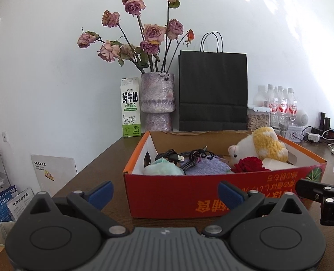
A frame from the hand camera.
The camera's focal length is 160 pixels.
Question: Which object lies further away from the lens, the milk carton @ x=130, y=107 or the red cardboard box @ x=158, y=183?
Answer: the milk carton

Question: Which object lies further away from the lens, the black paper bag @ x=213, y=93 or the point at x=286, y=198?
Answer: the black paper bag @ x=213, y=93

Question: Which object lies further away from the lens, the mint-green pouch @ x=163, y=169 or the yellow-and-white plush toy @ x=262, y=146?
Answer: the yellow-and-white plush toy

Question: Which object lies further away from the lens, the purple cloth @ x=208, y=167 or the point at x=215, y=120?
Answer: the point at x=215, y=120

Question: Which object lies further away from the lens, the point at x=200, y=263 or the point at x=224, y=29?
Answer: the point at x=224, y=29

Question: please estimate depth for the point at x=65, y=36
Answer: 25.0 in

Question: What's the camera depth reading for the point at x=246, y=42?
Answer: 23.1 in

